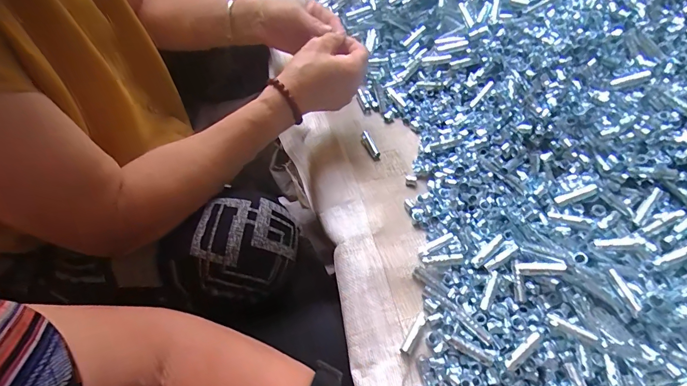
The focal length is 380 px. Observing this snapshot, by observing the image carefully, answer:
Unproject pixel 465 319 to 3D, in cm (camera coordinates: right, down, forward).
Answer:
(11.2, 11.6, 35.1)

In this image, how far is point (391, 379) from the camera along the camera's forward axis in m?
0.335

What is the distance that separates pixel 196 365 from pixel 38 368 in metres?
0.079

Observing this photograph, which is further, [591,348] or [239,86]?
[239,86]

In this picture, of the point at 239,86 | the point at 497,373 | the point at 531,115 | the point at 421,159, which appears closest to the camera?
the point at 497,373

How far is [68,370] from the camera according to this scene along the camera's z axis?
0.197 m

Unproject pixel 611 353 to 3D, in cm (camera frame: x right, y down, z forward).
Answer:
(22.3, 13.4, 31.8)

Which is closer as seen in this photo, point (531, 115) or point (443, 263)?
point (443, 263)

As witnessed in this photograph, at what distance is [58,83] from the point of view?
0.999 ft

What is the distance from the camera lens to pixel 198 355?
240 millimetres

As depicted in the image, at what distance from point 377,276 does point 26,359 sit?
269 mm

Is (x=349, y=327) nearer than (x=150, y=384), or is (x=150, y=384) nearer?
(x=150, y=384)

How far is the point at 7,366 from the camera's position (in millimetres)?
181

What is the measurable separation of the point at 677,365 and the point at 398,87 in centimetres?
42.0

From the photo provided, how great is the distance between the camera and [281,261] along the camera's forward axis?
385 millimetres

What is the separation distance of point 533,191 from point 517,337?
0.521ft

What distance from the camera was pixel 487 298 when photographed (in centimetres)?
35.5

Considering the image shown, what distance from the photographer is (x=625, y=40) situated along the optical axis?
42.8 centimetres

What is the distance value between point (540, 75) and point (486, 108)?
0.066 metres

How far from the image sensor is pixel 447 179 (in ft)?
1.439

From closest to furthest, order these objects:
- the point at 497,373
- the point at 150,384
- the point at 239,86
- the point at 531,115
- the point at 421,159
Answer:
the point at 150,384 < the point at 497,373 < the point at 531,115 < the point at 421,159 < the point at 239,86

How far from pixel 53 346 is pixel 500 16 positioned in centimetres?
57.2

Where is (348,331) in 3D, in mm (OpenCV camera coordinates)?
(5, 131, 362)
